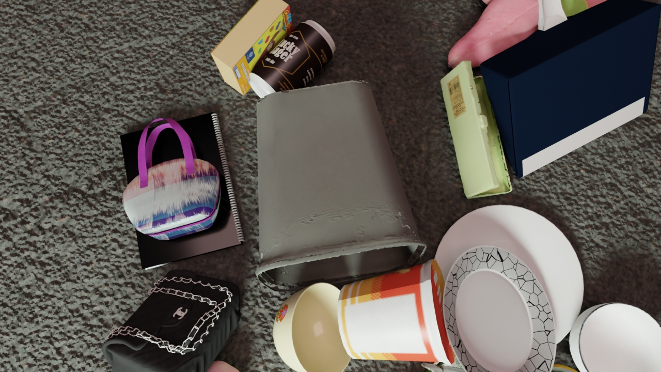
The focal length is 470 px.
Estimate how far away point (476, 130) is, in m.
0.651
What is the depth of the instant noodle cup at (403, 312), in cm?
59.9
